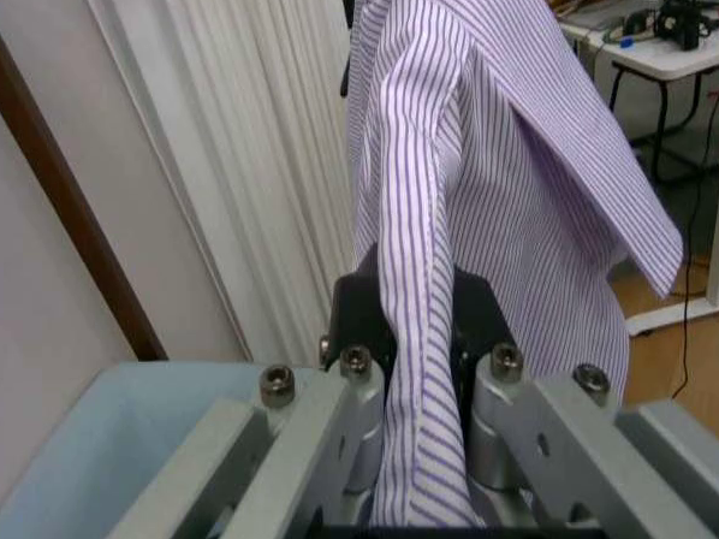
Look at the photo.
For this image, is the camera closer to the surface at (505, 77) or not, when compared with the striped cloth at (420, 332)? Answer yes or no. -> No.
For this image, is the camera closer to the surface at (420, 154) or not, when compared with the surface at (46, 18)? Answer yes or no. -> Yes.
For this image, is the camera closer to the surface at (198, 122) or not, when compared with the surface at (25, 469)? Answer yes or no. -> No.
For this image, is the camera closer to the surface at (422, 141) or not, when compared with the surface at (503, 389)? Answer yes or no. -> No.
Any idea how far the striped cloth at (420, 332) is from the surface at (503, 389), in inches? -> Around 0.9 inches.
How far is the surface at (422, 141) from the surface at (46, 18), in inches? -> Around 38.0 inches.
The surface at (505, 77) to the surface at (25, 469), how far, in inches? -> Roughly 28.8 inches.
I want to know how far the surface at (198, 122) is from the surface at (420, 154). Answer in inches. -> I get 38.1 inches.
